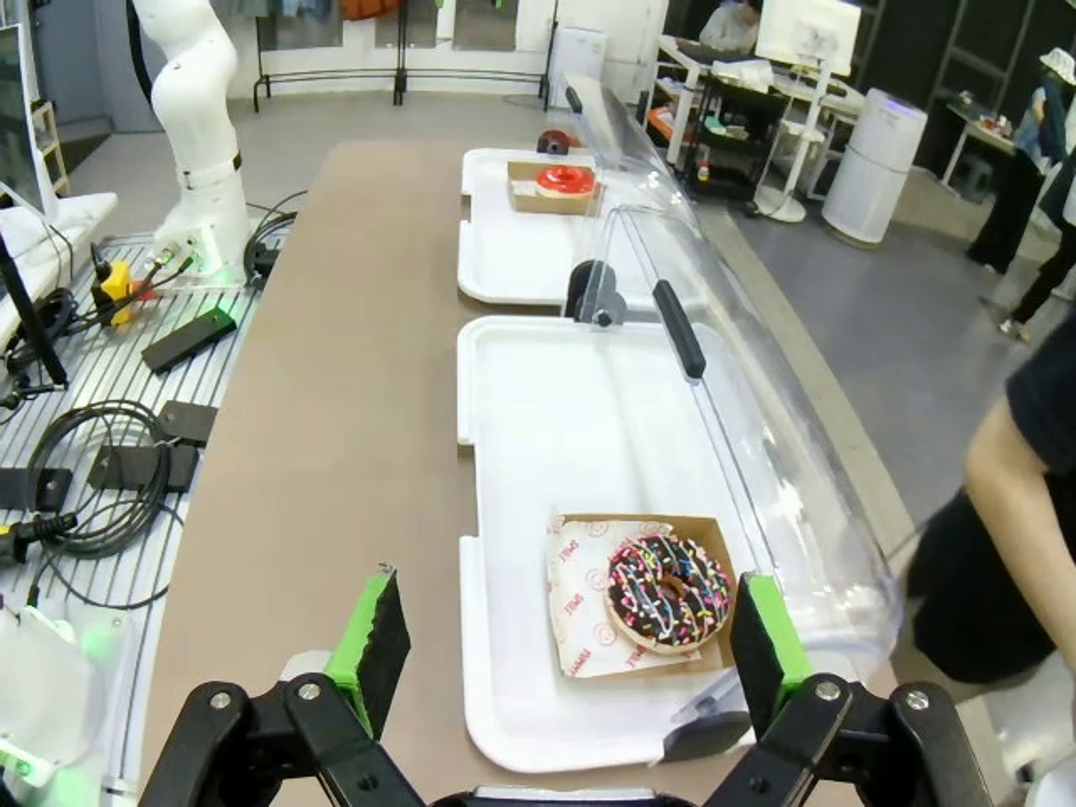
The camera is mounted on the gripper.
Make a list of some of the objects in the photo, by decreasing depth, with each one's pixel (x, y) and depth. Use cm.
- white air purifier: [577, 51]; 366.7 cm
- white air purifier: [861, 202]; 299.8 cm
- white computer monitor: [801, 32]; 245.3 cm
- brown cardboard box: [516, 170]; 94.2 cm
- red frosted donut: [564, 180]; 89.7 cm
- white tray: [506, 256]; 77.3 cm
- clear plastic cover: [629, 172]; 59.6 cm
- white tray: [559, 416]; 58.2 cm
- chocolate sprinkle donut: [666, 594]; 41.6 cm
- brown cardboard box: [717, 654]; 40.7 cm
- clear plastic cover: [804, 525]; 30.4 cm

